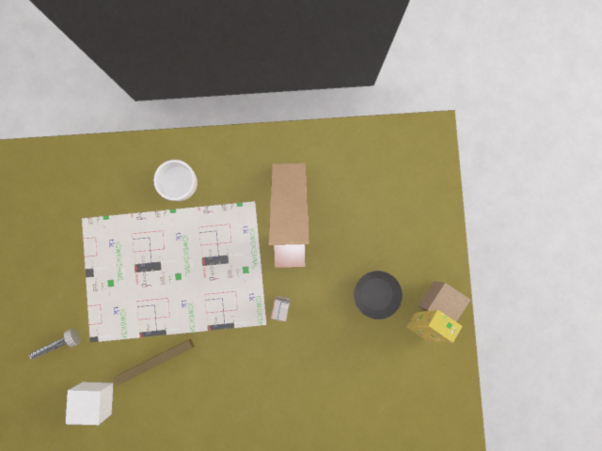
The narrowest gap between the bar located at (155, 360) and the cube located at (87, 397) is 1.0 cm.
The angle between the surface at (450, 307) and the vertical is 90 degrees.
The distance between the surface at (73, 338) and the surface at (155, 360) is 13.7 cm.
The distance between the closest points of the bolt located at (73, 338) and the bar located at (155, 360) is 8.0 cm.
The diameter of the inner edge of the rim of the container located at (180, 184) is 6.0 cm.
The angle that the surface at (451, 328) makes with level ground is 10 degrees.
